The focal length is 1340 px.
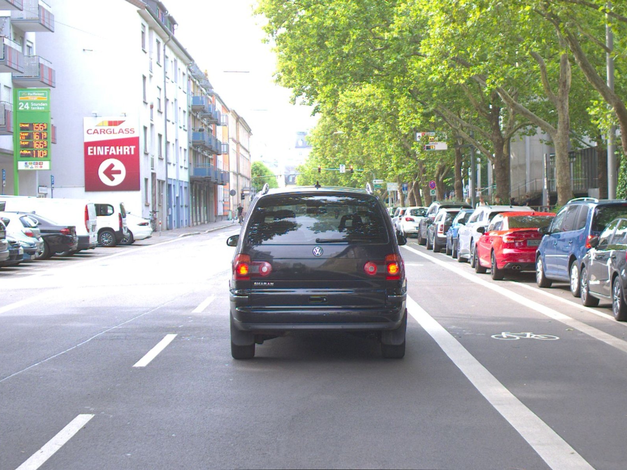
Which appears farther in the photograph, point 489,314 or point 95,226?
point 95,226

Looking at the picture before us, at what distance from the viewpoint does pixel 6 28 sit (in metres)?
59.3

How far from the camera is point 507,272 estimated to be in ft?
90.5

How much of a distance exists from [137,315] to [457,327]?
181 inches

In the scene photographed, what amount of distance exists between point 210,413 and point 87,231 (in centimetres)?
3227

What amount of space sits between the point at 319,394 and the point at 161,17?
6787 centimetres

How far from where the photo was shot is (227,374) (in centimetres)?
1253

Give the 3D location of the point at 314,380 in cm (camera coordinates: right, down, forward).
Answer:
(1, 129, 1205)

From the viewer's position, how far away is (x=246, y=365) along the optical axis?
1301cm

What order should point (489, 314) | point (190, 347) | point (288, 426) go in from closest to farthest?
1. point (288, 426)
2. point (190, 347)
3. point (489, 314)

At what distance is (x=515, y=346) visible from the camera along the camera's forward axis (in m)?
14.8

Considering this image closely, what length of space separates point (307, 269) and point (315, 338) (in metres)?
0.64

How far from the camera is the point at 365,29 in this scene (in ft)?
151

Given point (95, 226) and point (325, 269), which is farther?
point (95, 226)

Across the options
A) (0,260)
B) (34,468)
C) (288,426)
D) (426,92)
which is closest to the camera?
(34,468)

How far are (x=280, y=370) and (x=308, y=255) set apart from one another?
4.04 feet

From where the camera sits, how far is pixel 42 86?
69375mm

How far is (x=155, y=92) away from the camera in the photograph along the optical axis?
7384 centimetres

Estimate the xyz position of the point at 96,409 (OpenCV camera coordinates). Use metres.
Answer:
(-1.69, 1.35, 10.45)

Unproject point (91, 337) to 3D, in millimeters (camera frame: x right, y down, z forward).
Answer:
(-2596, 1199, 15761)

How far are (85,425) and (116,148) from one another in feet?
212

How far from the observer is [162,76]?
80035mm

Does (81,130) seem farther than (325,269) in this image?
Yes
